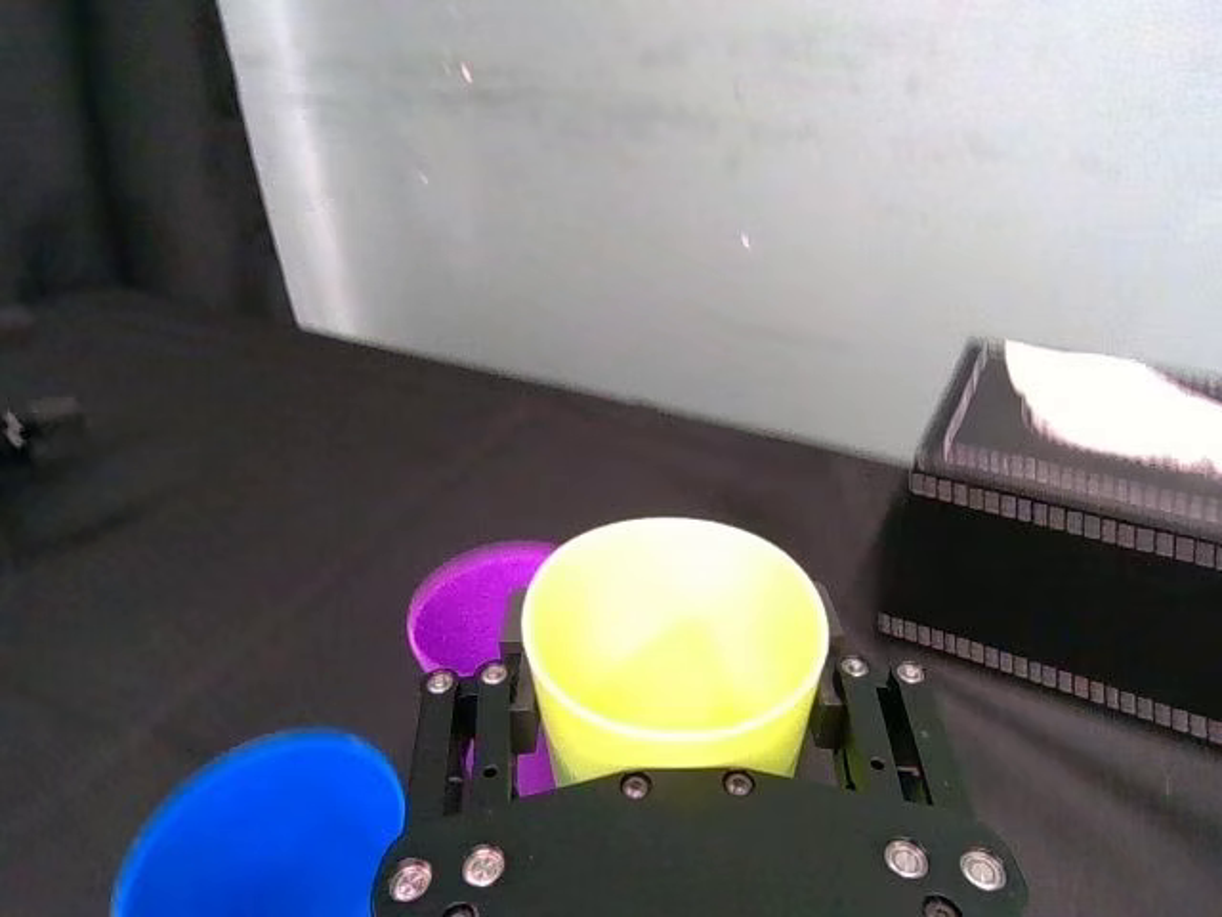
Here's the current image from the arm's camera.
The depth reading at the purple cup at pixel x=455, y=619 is twenty-six centimetres.
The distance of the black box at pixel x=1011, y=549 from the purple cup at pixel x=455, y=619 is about twenty centimetres.
